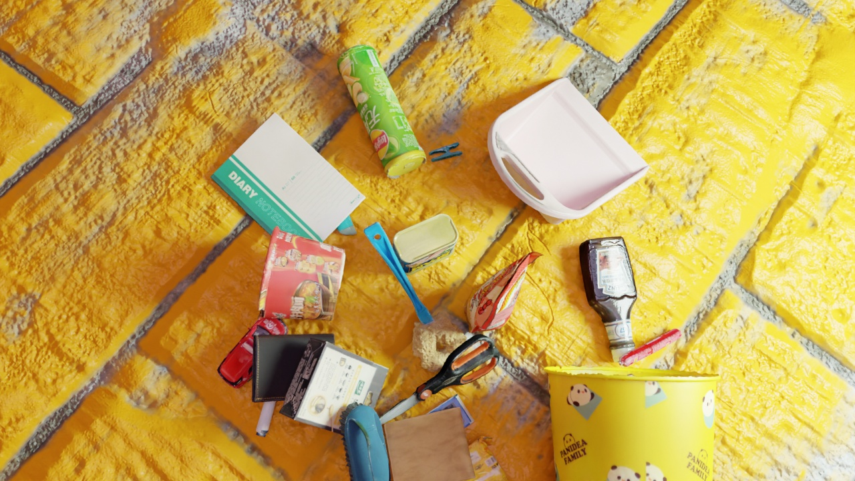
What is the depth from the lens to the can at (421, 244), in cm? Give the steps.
Edges: (398, 256), (456, 228)
Physical span across the line of sight: about 10.0 cm
Span in the image = sqrt((456 - 398)^2 + (256 - 228)^2) = 64 px
Focal length: about 610 px
Distance = focal length * physical span / span in the image = 610 * 10.0 / 64 = 95.3 cm
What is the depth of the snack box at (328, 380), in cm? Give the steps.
Edges: (295, 371), (375, 405)
Physical span across the line of sight: about 12.6 cm
Span in the image = sqrt((375 - 295)^2 + (405 - 371)^2) = 87 px
Distance = focal length * physical span / span in the image = 610 * 12.6 / 87 = 88.3 cm
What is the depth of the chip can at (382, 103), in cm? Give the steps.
Edges: (349, 49), (410, 172)
Physical span across the line of sight: about 22.5 cm
Span in the image = sqrt((410 - 349)^2 + (172 - 49)^2) = 137 px
Distance = focal length * physical span / span in the image = 610 * 22.5 / 137 = 100.2 cm
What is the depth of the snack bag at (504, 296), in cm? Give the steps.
Edges: (531, 252), (491, 330)
Physical span across the line of sight: about 12.5 cm
Span in the image = sqrt((531 - 491)^2 + (330 - 252)^2) = 88 px
Distance = focal length * physical span / span in the image = 610 * 12.5 / 88 = 86.6 cm
